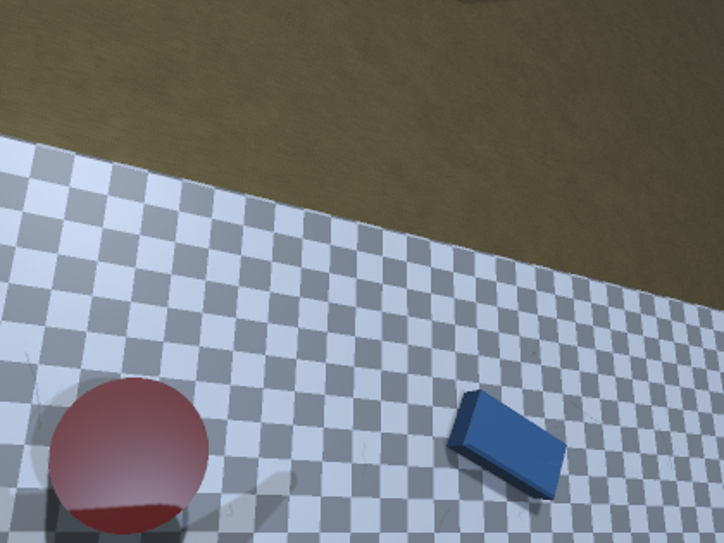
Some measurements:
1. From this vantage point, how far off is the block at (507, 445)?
around 225 millimeters
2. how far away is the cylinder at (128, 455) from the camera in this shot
around 142 millimeters
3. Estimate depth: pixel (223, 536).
around 176 millimeters
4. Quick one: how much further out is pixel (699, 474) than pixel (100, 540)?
around 135 millimeters
